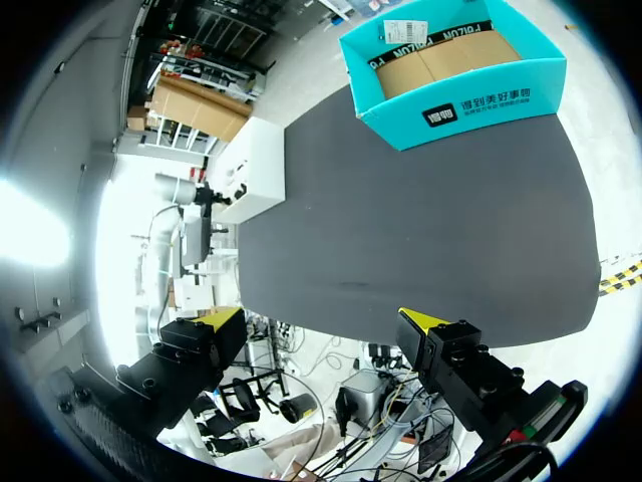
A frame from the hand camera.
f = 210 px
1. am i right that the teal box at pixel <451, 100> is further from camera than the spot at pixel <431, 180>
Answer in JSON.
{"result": false}
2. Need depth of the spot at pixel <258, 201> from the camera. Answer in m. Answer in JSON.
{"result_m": 0.660}
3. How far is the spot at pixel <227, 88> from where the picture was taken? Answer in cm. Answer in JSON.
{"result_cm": 256.8}
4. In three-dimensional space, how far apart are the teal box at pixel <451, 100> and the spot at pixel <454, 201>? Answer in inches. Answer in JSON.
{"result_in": 7.1}
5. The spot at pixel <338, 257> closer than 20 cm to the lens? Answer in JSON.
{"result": false}
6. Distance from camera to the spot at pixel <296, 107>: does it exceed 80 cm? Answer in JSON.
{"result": true}
